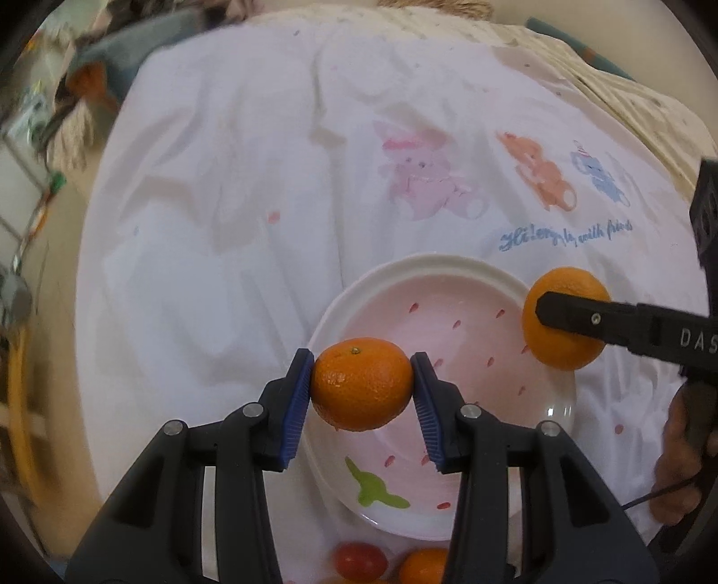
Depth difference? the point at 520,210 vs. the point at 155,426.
0.109 m
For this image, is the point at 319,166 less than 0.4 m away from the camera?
yes
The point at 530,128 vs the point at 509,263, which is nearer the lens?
the point at 509,263
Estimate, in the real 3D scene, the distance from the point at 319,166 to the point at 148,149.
0.195 m
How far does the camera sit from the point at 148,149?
0.203 m
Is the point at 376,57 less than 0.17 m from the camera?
no
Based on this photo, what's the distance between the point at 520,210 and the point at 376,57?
0.395 m
